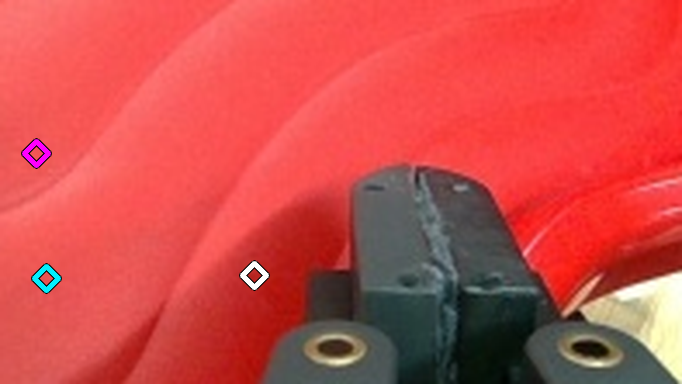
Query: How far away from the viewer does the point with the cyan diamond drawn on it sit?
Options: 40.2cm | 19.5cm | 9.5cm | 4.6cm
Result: 9.5cm
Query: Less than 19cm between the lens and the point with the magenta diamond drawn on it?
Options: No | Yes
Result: Yes
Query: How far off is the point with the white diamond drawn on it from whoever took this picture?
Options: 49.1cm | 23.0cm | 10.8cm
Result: 10.8cm
